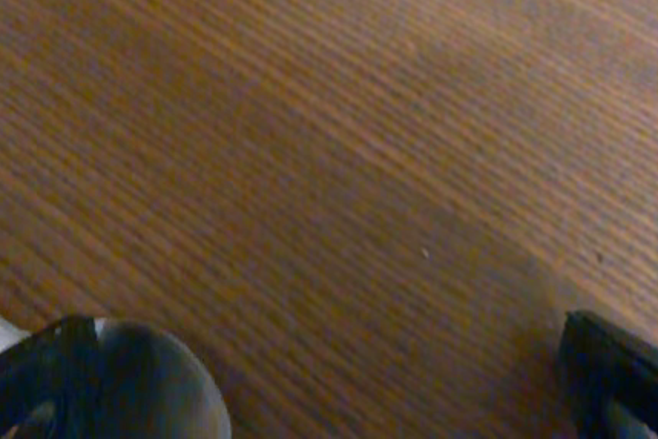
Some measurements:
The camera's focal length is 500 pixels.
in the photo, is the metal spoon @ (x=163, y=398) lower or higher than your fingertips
In the photo, the metal spoon @ (x=163, y=398) appears lower than the fingertips.
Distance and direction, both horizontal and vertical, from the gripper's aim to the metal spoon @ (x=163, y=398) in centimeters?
3.3cm to the left and 1.4cm down, then it's aligned.
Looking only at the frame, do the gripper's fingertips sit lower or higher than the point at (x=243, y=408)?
The gripper's fingertips are higher in the frame.
